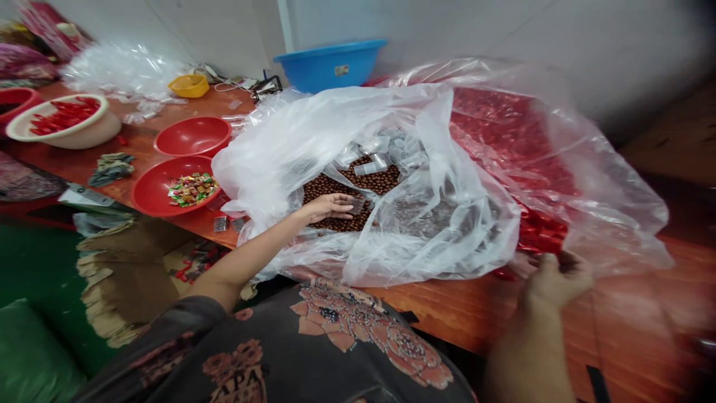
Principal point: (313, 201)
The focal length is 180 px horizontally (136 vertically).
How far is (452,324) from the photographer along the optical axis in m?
0.346

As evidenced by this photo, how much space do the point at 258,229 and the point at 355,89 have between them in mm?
418

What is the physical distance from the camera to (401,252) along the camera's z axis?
345 millimetres

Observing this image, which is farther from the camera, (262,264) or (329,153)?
(329,153)

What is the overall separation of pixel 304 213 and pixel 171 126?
0.624 metres

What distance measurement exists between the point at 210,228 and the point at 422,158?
0.603 metres

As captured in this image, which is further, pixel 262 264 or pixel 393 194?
pixel 393 194

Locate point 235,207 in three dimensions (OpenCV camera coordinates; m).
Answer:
(-0.176, 0.019, 0.393)

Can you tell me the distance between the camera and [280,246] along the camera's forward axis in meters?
0.357

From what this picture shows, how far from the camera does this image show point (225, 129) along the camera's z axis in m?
0.626

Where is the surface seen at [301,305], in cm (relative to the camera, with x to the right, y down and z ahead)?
(-1.4, 16.5, 21.2)

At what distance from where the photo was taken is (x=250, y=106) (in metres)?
0.763

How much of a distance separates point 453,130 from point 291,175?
44.6 centimetres

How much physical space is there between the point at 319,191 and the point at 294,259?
23.7 centimetres

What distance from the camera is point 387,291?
1.243 ft

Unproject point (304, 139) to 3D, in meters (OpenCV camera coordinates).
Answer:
(-0.017, -0.158, 0.338)

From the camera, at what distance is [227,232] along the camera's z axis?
477 millimetres

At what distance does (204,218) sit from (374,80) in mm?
781

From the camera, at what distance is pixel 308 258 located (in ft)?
1.212

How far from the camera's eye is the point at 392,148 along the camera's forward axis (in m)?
0.440
